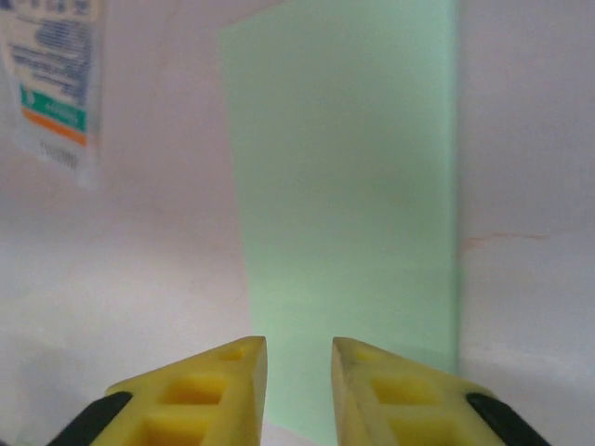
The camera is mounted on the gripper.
> I'm trying to figure out if the spot at pixel <455, 245> or the spot at pixel <301, 326> is closer to the camera. Which?
spot at pixel <455, 245>
> I'm trying to figure out if the spot at pixel <54, 36> or the spot at pixel <473, 102> is closer to the camera. Which?
spot at pixel <473, 102>
> I'm trying to figure out if the spot at pixel <376, 216> or the spot at pixel <129, 117> is closer to the camera. Which?
spot at pixel <376, 216>
> Tell me the distance from the camera to the spot at pixel <275, 425>. Answer in mm. No need to be exact.
195
> Could you work out the distance between the spot at pixel <54, 36> and the spot at pixel <129, 117>? Answer in mm. No need to be exact.
65
